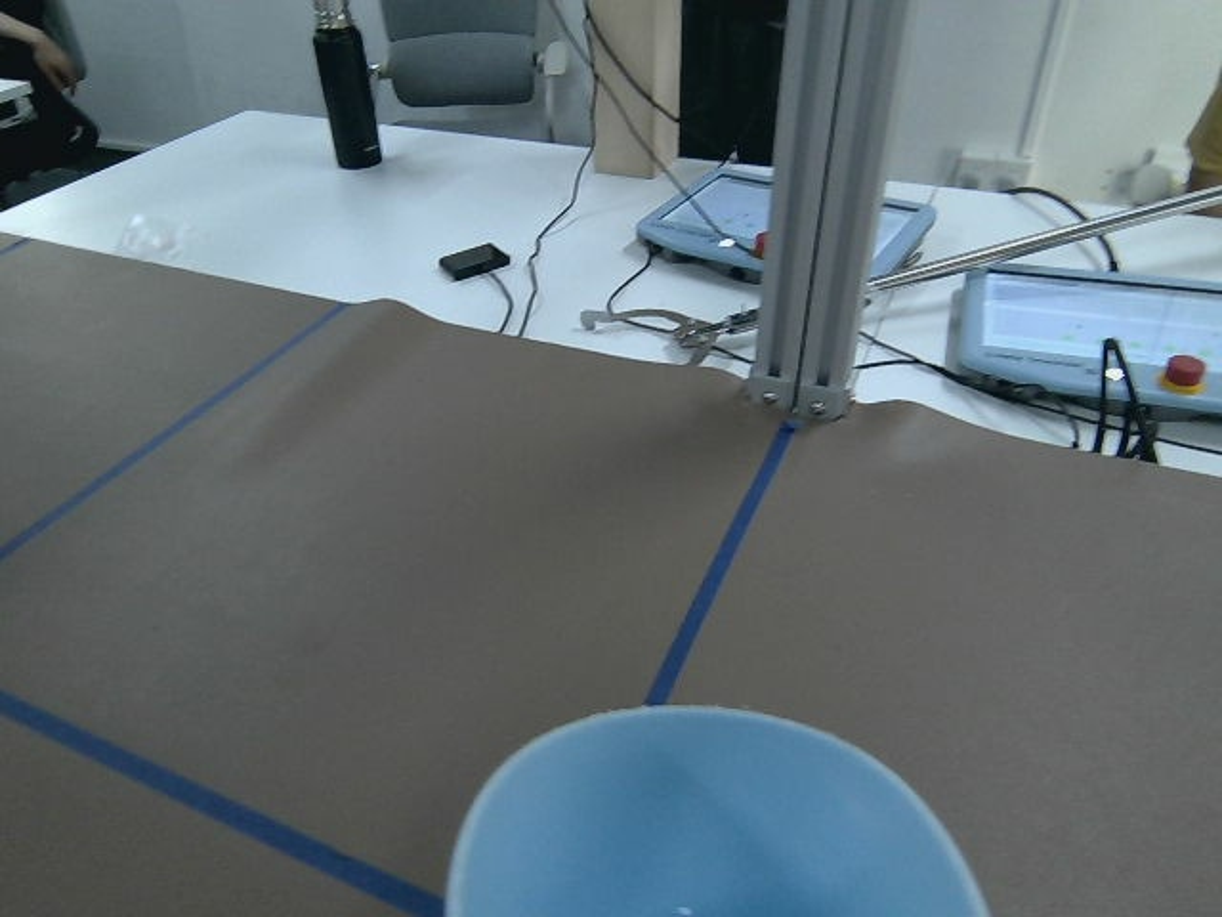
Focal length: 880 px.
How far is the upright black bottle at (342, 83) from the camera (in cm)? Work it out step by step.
Actual size ≈ 6.5 cm
Edge pixels: (320, 88), (371, 78)
Size in pixels = √((371 - 320)² + (88 - 78)²) = 52 px
Distance = focal length × actual size / size in pixels = 880 × 6.5 / 52 = 110.0 cm
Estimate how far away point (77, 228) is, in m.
1.068
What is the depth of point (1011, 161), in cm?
205.9
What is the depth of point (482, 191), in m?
1.119
